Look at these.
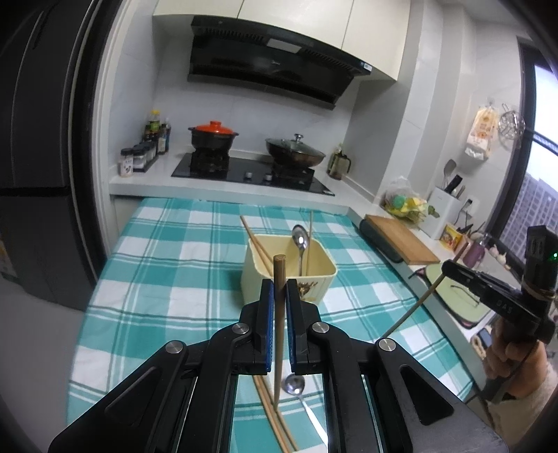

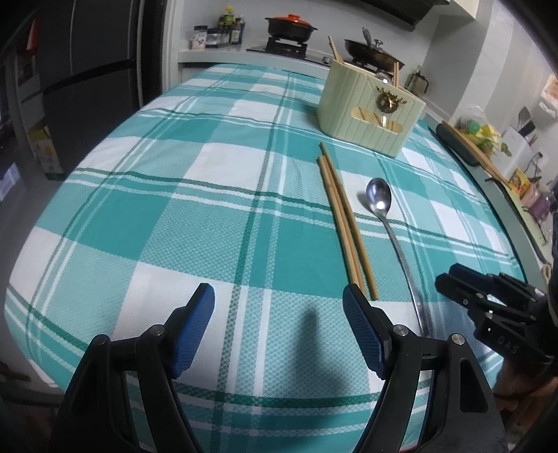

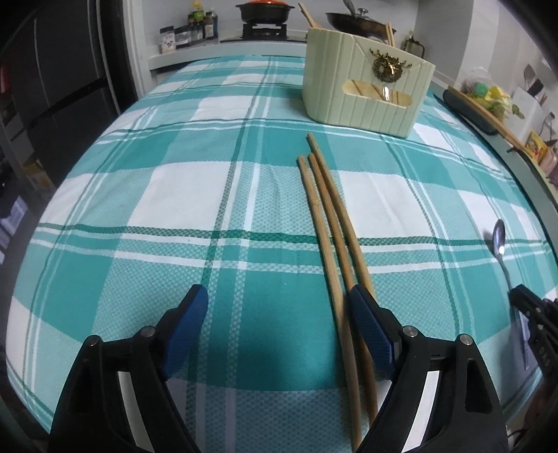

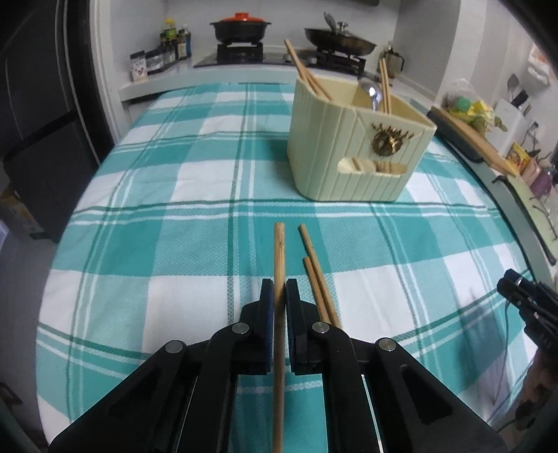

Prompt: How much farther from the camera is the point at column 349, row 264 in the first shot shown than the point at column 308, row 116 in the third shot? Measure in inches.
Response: 15.3

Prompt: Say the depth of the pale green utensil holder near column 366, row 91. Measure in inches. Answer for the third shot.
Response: 7.8

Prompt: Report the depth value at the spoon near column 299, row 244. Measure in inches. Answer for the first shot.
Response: 18.0

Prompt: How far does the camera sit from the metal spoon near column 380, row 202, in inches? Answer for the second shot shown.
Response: 8.4

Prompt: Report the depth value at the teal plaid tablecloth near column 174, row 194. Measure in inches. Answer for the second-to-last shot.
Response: 6.3

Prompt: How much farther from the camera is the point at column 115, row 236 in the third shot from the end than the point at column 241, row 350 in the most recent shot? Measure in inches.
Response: 3.0

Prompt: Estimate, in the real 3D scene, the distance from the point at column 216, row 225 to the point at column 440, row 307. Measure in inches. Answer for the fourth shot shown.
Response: 10.4

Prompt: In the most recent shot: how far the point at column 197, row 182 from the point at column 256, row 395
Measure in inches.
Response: 9.6

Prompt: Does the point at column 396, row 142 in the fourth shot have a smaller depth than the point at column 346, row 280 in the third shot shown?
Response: no

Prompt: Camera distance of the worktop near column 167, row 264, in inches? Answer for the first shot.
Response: 18.1

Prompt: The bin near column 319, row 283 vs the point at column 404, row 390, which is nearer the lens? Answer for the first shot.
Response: point at column 404, row 390

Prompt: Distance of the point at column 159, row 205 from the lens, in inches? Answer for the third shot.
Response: 6.1

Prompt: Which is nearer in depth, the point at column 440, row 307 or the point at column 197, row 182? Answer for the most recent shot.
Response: point at column 440, row 307

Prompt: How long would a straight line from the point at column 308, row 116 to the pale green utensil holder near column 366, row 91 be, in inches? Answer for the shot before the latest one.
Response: 3.3

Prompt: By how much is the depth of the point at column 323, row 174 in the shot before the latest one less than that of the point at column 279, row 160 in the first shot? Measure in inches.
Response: 32.5

